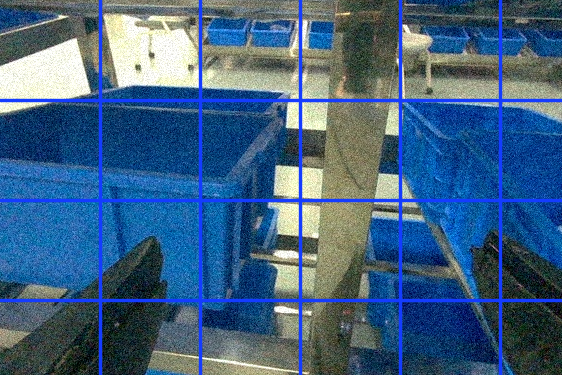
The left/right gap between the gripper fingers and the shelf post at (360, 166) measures 4.2 cm to the right.
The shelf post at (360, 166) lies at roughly 26.0 cm from the camera.
